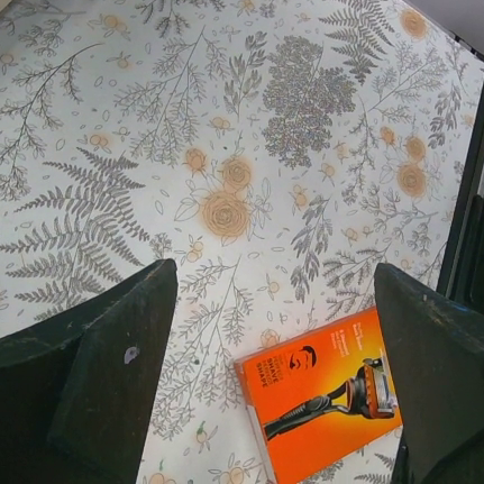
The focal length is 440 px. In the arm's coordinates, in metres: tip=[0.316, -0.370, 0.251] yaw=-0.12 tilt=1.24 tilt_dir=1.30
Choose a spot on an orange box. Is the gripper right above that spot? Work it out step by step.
Orange box: pixel (318, 389)
Spot straight below the gripper: (164, 326)
Error right in the image ≈ 0.125 m
Error up in the image ≈ -0.047 m
Image right, in the arm's axes = (cos(yaw), sin(yaw)) = (cos(-0.12), sin(-0.12)) = (0.993, -0.120)
Image up, in the arm's axes = (-sin(yaw), cos(yaw)) = (0.120, 0.993)
Move = error right * image right + error up * image up = 0.125 * (0.993, -0.120) + (-0.047) * (0.120, 0.993) = (0.118, -0.062) m
New position = tip + move = (0.316, -0.370) + (0.118, -0.062) = (0.434, -0.432) m
Length of the move = sqrt(0.118^2 + (-0.062)^2) = 0.133 m
Lined up (within 0.02 m)? 0.133 >= 0.02, so no
